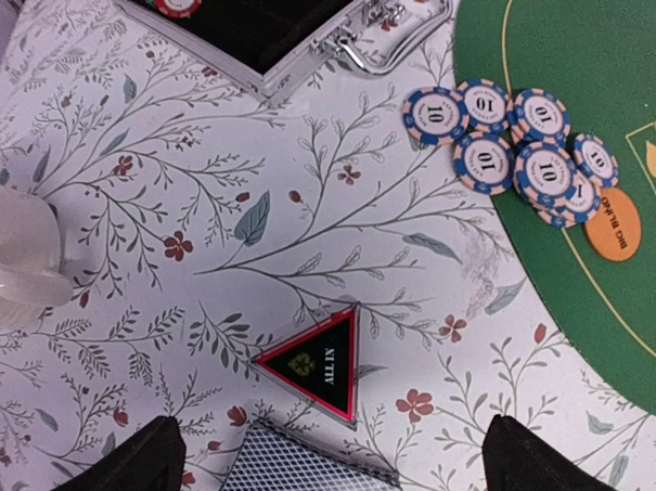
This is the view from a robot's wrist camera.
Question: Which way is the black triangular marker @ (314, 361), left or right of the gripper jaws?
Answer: Left

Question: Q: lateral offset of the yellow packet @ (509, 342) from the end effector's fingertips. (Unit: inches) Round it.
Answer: No yellow packet in view

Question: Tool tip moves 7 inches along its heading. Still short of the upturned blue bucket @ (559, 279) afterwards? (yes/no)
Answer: Can't see any upturned blue bucket

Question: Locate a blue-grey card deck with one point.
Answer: (309, 482)

